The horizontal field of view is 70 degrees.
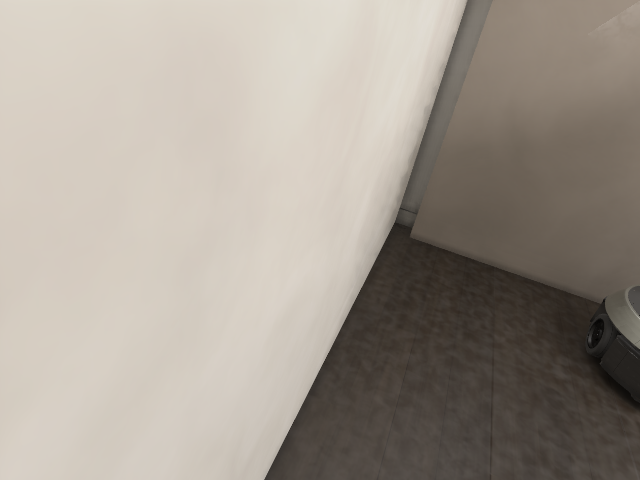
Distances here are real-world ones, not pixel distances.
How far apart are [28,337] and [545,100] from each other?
201.9 centimetres

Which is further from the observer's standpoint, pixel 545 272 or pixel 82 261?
pixel 545 272

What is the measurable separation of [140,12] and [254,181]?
195mm

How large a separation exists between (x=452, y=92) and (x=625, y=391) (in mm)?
1368

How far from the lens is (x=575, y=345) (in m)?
1.78

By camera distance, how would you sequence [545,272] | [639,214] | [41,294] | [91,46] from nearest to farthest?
1. [91,46]
2. [41,294]
3. [639,214]
4. [545,272]

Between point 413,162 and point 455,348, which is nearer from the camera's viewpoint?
point 455,348

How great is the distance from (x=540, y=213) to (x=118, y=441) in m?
2.05

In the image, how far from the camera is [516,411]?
141.6cm

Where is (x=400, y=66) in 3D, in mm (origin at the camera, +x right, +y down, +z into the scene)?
(156, -337, 882)

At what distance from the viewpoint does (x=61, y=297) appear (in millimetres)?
212

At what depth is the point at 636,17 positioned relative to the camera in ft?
5.32

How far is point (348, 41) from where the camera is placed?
1.646 ft

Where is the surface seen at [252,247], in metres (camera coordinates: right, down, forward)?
(-0.065, 0.007, 0.437)

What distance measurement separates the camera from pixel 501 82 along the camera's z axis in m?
1.85

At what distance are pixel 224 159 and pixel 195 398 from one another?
0.24 metres

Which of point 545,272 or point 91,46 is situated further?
point 545,272

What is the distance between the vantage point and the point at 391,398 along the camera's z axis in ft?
4.46

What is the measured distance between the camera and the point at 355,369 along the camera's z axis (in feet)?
4.69

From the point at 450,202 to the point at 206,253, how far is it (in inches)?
75.98

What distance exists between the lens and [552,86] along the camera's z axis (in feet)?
5.90

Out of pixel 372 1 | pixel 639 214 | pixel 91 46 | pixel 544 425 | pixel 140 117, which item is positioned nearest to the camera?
pixel 91 46

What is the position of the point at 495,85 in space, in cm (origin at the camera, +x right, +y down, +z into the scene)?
(72.0, -63.4, 186.4)
